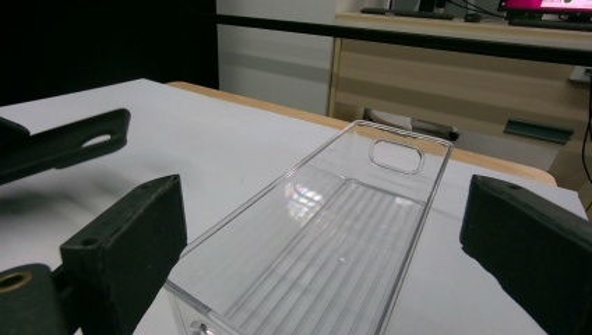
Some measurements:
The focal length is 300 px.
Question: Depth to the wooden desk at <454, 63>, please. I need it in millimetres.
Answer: approximately 1254 mm

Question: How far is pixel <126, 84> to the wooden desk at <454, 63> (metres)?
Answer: approximately 1.217 m

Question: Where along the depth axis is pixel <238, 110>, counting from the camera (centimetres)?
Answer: approximately 54.5 cm

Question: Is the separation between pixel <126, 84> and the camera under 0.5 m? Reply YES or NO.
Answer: NO

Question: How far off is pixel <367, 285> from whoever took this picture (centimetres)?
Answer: approximately 22.5 cm

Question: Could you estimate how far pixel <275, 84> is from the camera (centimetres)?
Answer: approximately 173.0 cm

